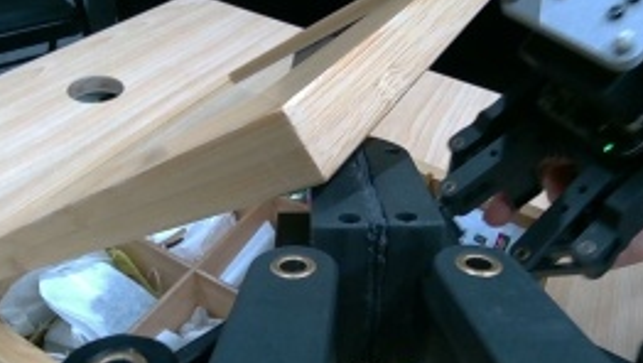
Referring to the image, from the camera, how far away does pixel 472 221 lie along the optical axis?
310 mm

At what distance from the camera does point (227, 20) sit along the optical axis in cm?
64.0

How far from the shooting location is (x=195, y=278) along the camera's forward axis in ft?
0.817

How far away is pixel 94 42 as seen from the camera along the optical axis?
22.11 inches

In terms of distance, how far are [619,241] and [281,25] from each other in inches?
20.58

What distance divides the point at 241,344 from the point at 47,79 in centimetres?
51.5

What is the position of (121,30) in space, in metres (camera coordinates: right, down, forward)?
(-0.222, -0.167, 0.591)

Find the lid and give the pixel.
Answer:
(288, 123)

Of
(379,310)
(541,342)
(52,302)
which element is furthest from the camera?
(52,302)

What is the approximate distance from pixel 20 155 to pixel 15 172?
2.2 cm

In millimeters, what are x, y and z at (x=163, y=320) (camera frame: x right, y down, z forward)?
(-71, 62, 236)

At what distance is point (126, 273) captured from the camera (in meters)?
0.272

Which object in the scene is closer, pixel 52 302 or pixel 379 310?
pixel 379 310

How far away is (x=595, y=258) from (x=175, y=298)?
0.173 meters

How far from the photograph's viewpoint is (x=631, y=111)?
0.190 m

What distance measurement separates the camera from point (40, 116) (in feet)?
1.484

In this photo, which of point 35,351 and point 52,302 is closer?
point 35,351

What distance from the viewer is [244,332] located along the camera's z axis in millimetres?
63
